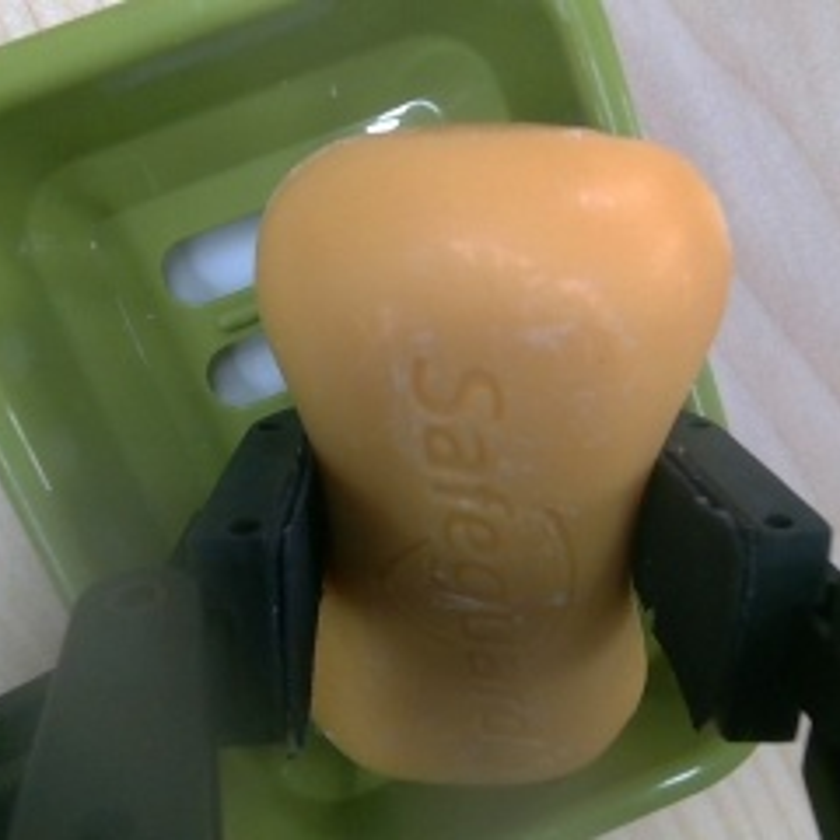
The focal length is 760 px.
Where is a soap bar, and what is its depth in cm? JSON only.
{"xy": [498, 257], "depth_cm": 6.8}
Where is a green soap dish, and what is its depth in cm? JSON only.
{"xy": [99, 145], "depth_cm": 10.5}
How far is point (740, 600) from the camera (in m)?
0.070
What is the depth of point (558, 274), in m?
0.068
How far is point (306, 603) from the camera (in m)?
0.080
